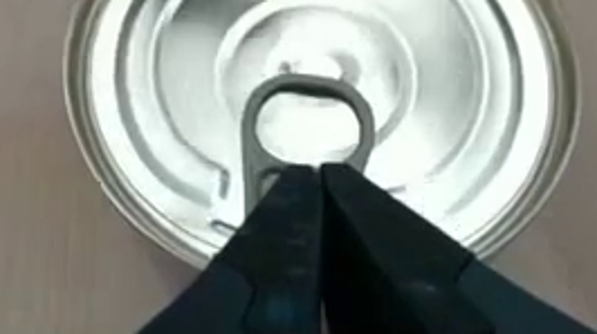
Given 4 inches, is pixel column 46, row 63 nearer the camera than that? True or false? False.
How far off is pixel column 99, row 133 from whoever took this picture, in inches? Approx. 4.6 inches.
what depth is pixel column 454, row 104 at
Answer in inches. Approx. 5.0 inches.
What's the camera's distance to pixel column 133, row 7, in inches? Approx. 4.9 inches.
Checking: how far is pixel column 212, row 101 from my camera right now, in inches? Approx. 4.8 inches.
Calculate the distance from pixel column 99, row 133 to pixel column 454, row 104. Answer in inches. Approx. 2.4 inches.
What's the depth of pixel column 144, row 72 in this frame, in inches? Approx. 4.8 inches.
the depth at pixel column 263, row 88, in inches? Approx. 4.7 inches.
